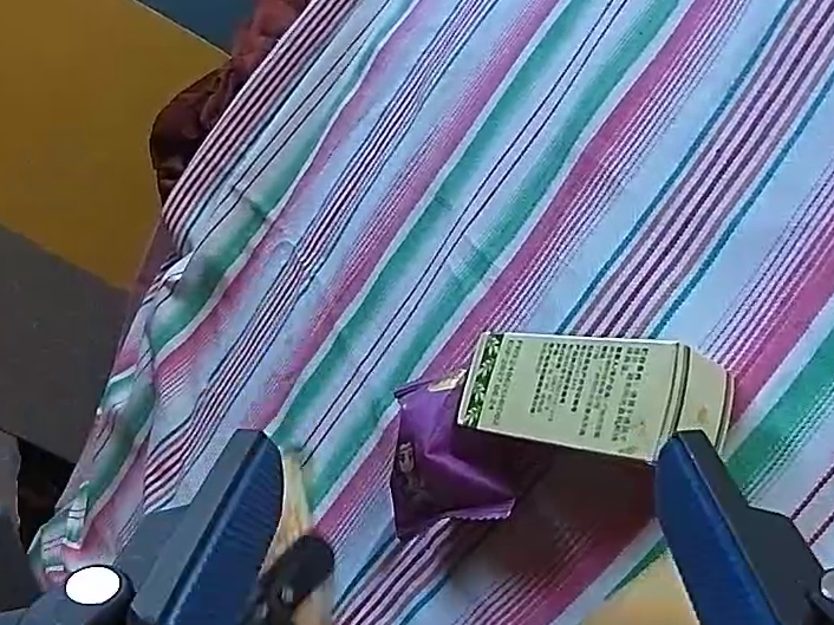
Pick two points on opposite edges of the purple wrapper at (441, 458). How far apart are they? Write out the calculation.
Actual span ≈ 4.2 cm
Opposite edges: (393, 458), (527, 458)
Span in the image = 527 - 393 = 134 px
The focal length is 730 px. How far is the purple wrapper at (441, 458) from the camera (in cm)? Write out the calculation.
Distance from the camera = focal length · actual span / span in the image = 730 · 4.2 / 134 = 22.9 cm
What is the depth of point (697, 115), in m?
0.228
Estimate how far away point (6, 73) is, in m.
0.810
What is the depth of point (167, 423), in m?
0.407
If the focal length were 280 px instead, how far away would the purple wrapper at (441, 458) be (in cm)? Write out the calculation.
Distance from the camera = focal length · actual span / span in the image = 280 · 4.2 / 134 = 8.8 cm
